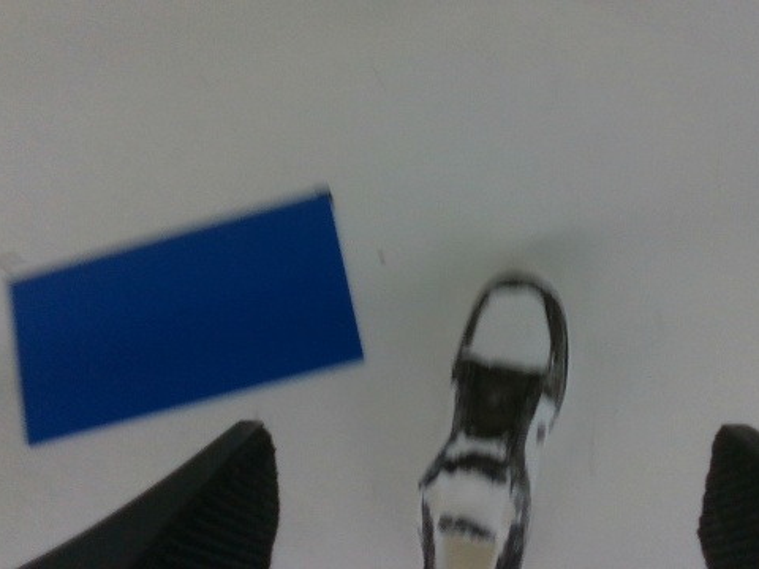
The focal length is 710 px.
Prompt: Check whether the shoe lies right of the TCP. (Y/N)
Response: Y

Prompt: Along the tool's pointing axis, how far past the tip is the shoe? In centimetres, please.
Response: 15.6 cm

